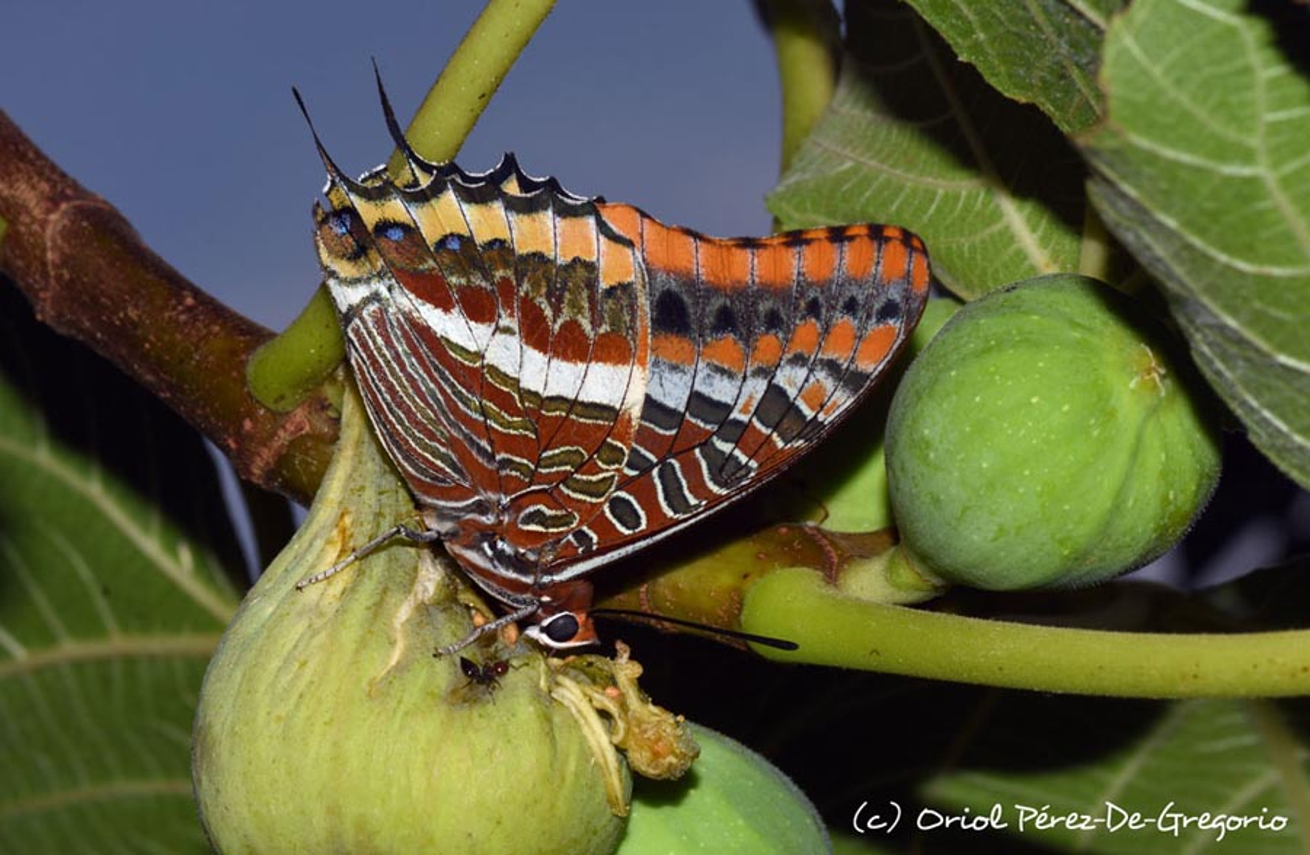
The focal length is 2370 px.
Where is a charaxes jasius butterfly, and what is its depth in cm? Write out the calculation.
Position in the image: (590, 361)
Endpoints: (350, 361), (882, 366)
Apparent size = √((882 - 350)² + (366 - 361)²) = 532 px
Actual size ≈ 4.8 cm
Distance = focal length × actual size / apparent size = 2370 × 4.8 / 532 = 21.4 cm
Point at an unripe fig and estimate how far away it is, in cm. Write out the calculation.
Position in the image: (1048, 439)
Endpoints: (894, 509), (1194, 375)
Apparent size = √((1194 - 894)² + (509 - 375)²) = 329 px
Actual size ≈ 2.8 cm
Distance = focal length × actual size / apparent size = 2370 × 2.8 / 329 = 20.2 cm
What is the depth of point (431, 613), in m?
0.204
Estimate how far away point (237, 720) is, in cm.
19.7
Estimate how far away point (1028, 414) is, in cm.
19.8
